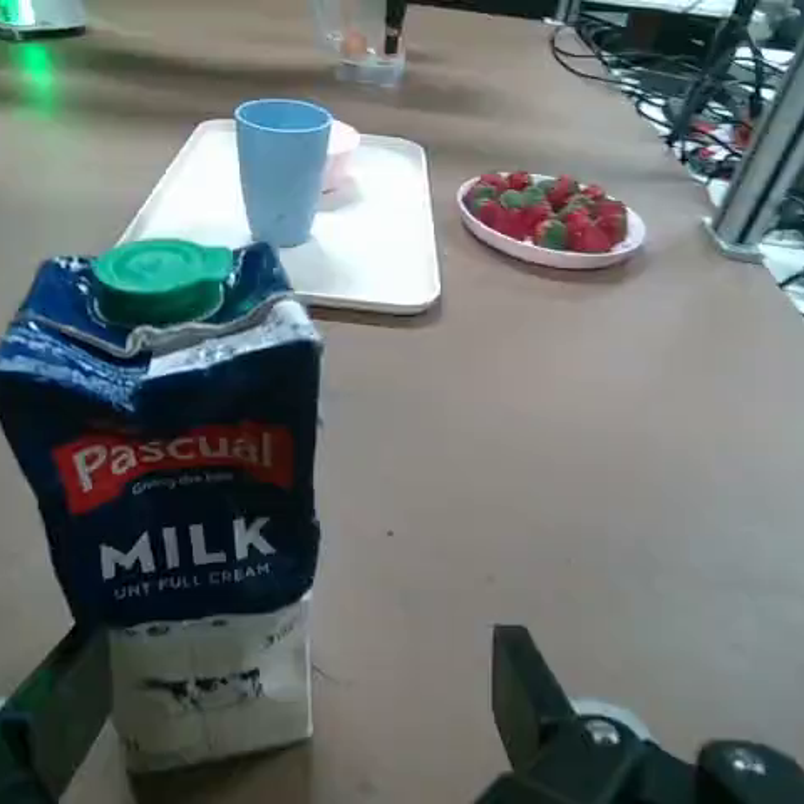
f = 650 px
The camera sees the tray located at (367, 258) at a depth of 56 centimeters.
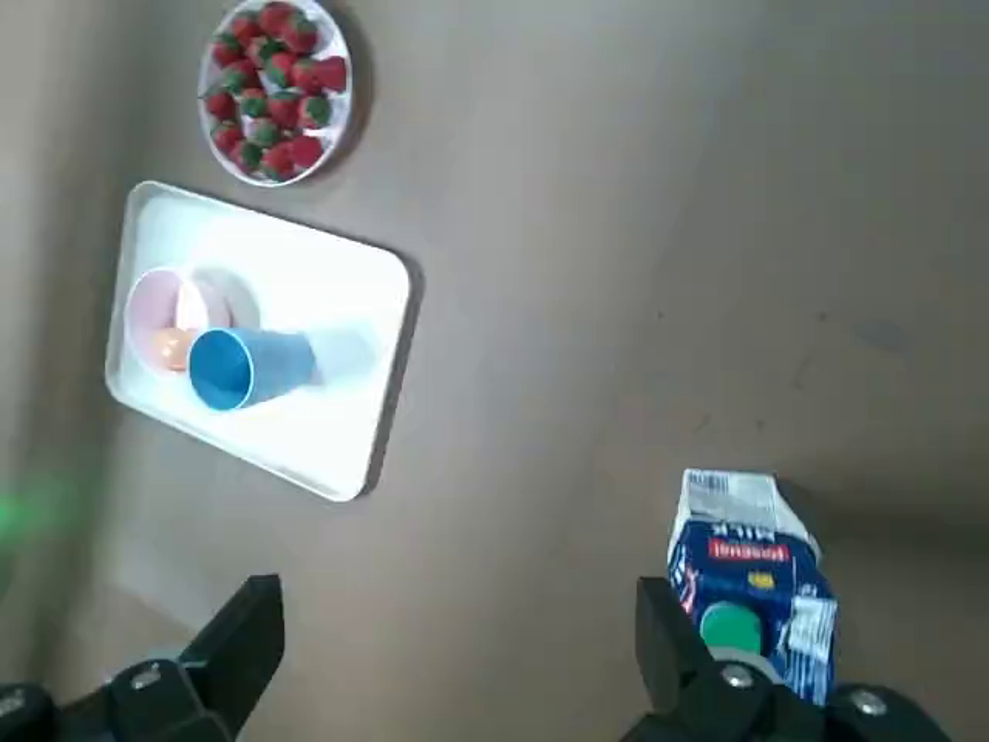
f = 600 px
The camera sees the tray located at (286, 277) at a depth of 62 centimeters.
